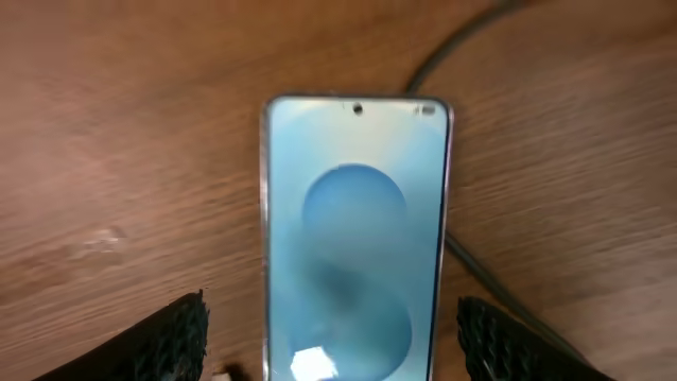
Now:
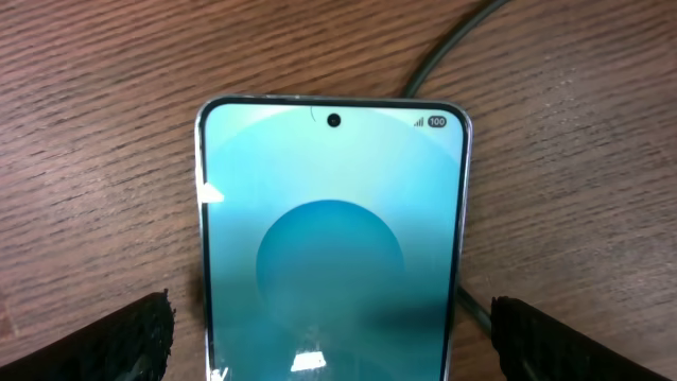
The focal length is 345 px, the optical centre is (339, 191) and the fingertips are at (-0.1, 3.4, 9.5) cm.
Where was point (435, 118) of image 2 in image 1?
[427, 107]
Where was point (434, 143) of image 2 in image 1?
[426, 126]
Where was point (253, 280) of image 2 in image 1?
[299, 223]
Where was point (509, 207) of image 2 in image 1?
[485, 174]
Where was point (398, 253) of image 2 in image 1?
[403, 203]
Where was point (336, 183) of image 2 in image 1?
[359, 152]
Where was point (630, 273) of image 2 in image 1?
[579, 227]
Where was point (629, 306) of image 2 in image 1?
[580, 252]
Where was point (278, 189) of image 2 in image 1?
[319, 155]
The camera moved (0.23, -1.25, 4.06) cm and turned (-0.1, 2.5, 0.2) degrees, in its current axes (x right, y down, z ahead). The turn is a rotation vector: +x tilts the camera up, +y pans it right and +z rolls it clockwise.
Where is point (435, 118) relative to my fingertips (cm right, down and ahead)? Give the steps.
Same point in image 1: (427, 107)
Lens distortion: small
Corrected for the turn = (427, 107) rotated by (0.1, -2.5, -0.2) degrees = (411, 107)
Parallax in x = 411 - 435 = -24 px
Pixels from centre = 411 - 339 = 72 px
Depth = (focal length * move right - pixels from centre * move ahead) / parallax = (345 * 0.23 - 72 * 4.06) / (-24) = (79.35 - 292.32) / (-24) = -212.97 / (-24) = 8.9 cm
Right of the camera = (x - centre x) * depth / focal length = (435 - 339) * 8.9 / 345 = 2.5 cm
Down from the camera = (y - centre y) * depth / focal length = (118 - 191) * 8.9 / 345 = -1.9 cm
Offset = (right, down, depth) - fingertips = (2.5, -1.9, 8.9) - (-0.1, 3.4, 9.5) = (2.6, -5.3, -0.6) cm
Between the fingers? no
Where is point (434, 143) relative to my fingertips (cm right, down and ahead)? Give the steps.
Same point in image 1: (426, 126)
Lens distortion: small
Corrected for the turn = (426, 126) rotated by (0.1, -2.5, -0.2) degrees = (410, 126)
Parallax in x = 410 - 434 = -24 px
Pixels from centre = 410 - 339 = 71 px
Depth = (focal length * move right - pixels from centre * move ahead) / parallax = (345 * 0.23 - 71 * 4.06) / (-24) = (79.35 - 288.26) / (-24) = -208.91 / (-24) = 8.7 cm
Right of the camera = (x - centre x) * depth / focal length = (434 - 339) * 8.7 / 345 = 2.4 cm
Down from the camera = (y - centre y) * depth / focal length = (143 - 191) * 8.7 / 345 = -1.2 cm
Offset = (right, down, depth) - fingertips = (2.4, -1.2, 8.7) - (-0.1, 3.4, 9.5) = (2.5, -4.6, -0.8) cm
Between the fingers? no
